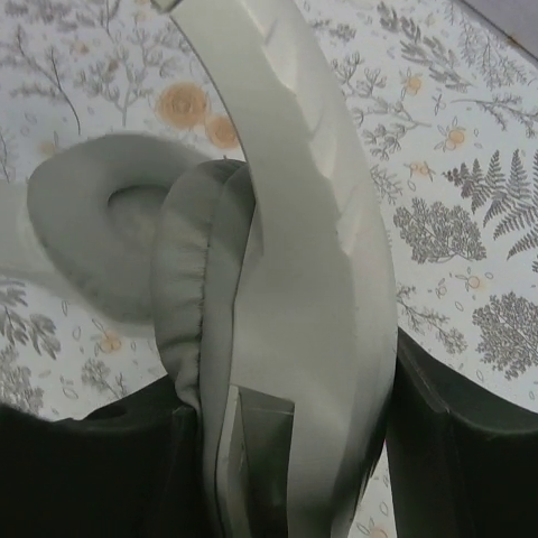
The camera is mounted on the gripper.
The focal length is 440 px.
Input: In the left-right direction, how far is the headphones at (x=259, y=277) from the fingers (metres)?
Output: left 0.01 meters
Input: In the left-right direction, how far is the ear cup at (x=200, y=235) from the fingers (metres)?
Output: left 0.02 meters
Input: How far is the ear cup at (x=200, y=235) from where the picture was taken (metres)?
Output: 0.08 meters
